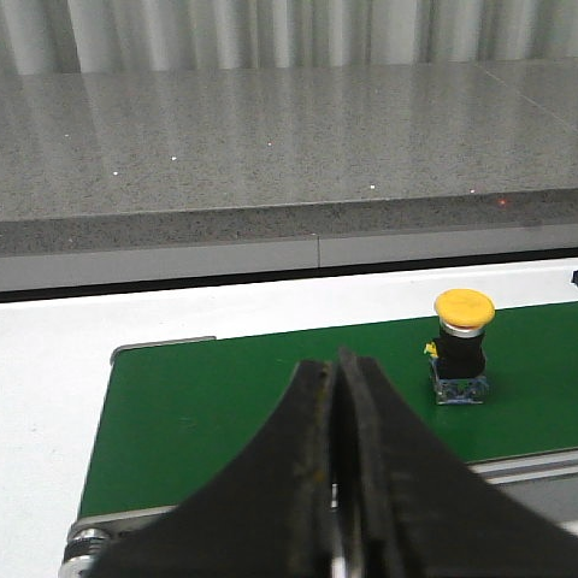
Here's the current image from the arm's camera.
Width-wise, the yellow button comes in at 0.037m.
